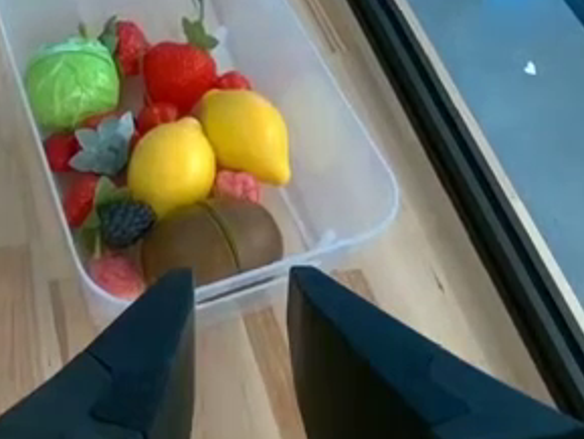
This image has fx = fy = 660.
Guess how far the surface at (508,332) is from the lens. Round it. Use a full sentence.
The surface at (508,332) has a depth from the camera of 36 centimeters.
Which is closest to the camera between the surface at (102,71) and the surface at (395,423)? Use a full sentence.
Measured from the camera, the closer of the surface at (102,71) and the surface at (395,423) is the surface at (395,423).
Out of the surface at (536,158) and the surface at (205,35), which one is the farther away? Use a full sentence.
Of the surface at (536,158) and the surface at (205,35), the camera is farther from the surface at (536,158).
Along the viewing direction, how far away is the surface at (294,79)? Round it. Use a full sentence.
The surface at (294,79) lies at roughly 35 centimeters from the camera.
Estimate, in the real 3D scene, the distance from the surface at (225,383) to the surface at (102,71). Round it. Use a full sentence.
The actual distance between the surface at (225,383) and the surface at (102,71) is close to 17 centimeters.
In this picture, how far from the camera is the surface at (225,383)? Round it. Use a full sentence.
Along the camera's viewing axis, the surface at (225,383) is 31 centimeters out.
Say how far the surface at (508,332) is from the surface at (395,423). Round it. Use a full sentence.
Going straight from the surface at (508,332) to the surface at (395,423) covers 31 centimeters.
